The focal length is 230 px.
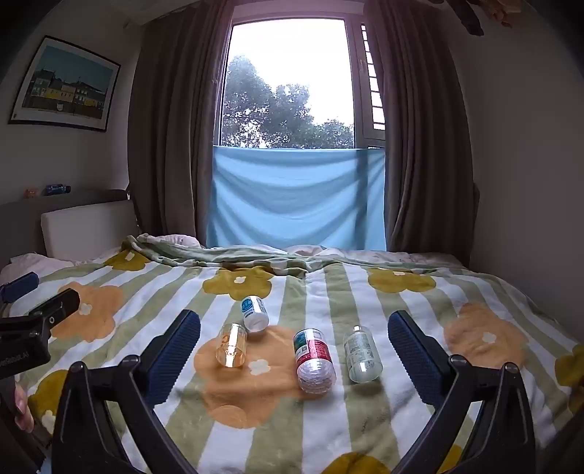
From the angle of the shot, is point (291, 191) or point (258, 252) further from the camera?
point (291, 191)

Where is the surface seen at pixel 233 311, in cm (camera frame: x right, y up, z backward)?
(-16.2, -17.2, -59.4)

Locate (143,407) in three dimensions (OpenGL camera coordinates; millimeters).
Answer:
(-43, -46, -42)

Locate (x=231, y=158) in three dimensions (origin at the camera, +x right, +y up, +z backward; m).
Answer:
(-0.364, 0.554, -1.246)

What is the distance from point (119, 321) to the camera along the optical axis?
46.7cm

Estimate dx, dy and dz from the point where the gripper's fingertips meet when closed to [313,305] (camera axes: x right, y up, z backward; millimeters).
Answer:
(60, -123, -495)

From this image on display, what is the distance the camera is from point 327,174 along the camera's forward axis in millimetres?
1253

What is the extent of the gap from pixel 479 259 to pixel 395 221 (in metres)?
0.570

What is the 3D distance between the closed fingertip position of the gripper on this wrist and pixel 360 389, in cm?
31.2

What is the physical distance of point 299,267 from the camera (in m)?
0.848

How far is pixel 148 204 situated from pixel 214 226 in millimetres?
451

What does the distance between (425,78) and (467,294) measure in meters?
1.205

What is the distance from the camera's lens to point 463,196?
39.23 inches

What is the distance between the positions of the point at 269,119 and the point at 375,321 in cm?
125.5

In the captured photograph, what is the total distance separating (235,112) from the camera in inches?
47.43

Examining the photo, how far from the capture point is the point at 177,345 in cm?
8.0

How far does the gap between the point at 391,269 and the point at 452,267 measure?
1.282 feet

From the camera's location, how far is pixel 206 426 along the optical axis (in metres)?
0.246

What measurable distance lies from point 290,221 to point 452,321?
102.6cm

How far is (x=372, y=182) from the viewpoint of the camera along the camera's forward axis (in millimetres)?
1241

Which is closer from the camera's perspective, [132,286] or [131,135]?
[132,286]

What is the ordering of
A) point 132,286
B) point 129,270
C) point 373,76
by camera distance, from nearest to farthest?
point 132,286
point 129,270
point 373,76

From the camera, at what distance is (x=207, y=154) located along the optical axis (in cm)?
111.3

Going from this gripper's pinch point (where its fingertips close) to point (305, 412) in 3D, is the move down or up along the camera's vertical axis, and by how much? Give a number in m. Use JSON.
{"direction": "down", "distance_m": 0.221}

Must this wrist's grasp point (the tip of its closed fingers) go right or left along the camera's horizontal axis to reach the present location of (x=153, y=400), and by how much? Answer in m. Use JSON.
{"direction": "left", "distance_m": 0.050}

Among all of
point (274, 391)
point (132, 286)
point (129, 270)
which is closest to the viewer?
point (274, 391)

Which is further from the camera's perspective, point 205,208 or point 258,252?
point 205,208
